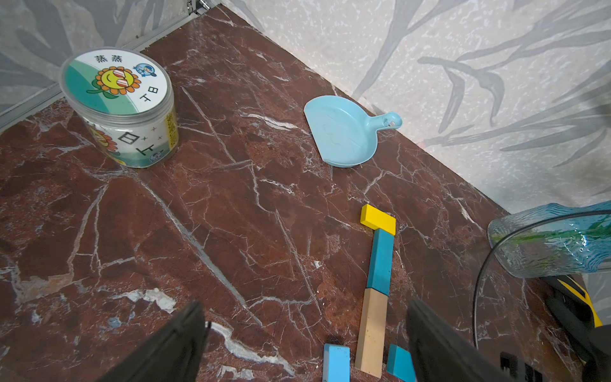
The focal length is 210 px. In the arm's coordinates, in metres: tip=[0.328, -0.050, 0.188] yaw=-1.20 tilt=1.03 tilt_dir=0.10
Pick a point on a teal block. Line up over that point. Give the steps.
Teal block: at (399, 366)
Spot straight below the gripper: (239, 313)
Gap right in the image ≈ 0.200 m
Gap up in the image ≈ -0.056 m
Image right, in the arm's axes = (cos(yaw), sin(yaw)) = (cos(-1.20), sin(-1.20)) = (0.362, -0.932)
Image up, in the arm's axes = (-sin(yaw), cos(yaw)) = (0.932, 0.362)
Move = gap right × image right + gap up × image up = 0.200 × (0.362, -0.932) + (-0.056) × (0.932, 0.362) = (0.020, -0.207) m
Goal = tip + move = (0.328, -0.050) + (0.020, -0.207) = (0.348, -0.257) m
Length of the move = √(0.020² + (-0.207)²) = 0.208 m
Lined up already (within 0.02 m)? 0.208 ≥ 0.02, so no
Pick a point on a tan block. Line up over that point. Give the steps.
Tan block: at (370, 346)
Spot straight below the gripper: (239, 313)
Gap right in the image ≈ 0.162 m
Gap up in the image ≈ -0.035 m
Image right, in the arm's axes = (cos(yaw), sin(yaw)) = (cos(-1.20), sin(-1.20)) = (0.362, -0.932)
Image up, in the arm's axes = (-sin(yaw), cos(yaw)) = (0.932, 0.362)
Move = gap right × image right + gap up × image up = 0.162 × (0.362, -0.932) + (-0.035) × (0.932, 0.362) = (0.026, -0.164) m
Goal = tip + move = (0.328, -0.050) + (0.026, -0.164) = (0.354, -0.214) m
Length of the move = √(0.026² + (-0.164)²) = 0.166 m
Lined up already (within 0.02 m)? 0.166 ≥ 0.02, so no
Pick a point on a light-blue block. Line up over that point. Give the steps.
Light-blue block: at (336, 364)
Spot straight below the gripper: (239, 313)
Gap right in the image ≈ 0.113 m
Gap up in the image ≈ -0.048 m
Image right, in the arm's axes = (cos(yaw), sin(yaw)) = (cos(-1.20), sin(-1.20)) = (0.362, -0.932)
Image up, in the arm's axes = (-sin(yaw), cos(yaw)) = (0.932, 0.362)
Move = gap right × image right + gap up × image up = 0.113 × (0.362, -0.932) + (-0.048) × (0.932, 0.362) = (-0.004, -0.123) m
Goal = tip + move = (0.328, -0.050) + (-0.004, -0.123) = (0.324, -0.173) m
Length of the move = √((-0.004)² + (-0.123)²) = 0.123 m
Lined up already (within 0.02 m)? 0.123 ≥ 0.02, so no
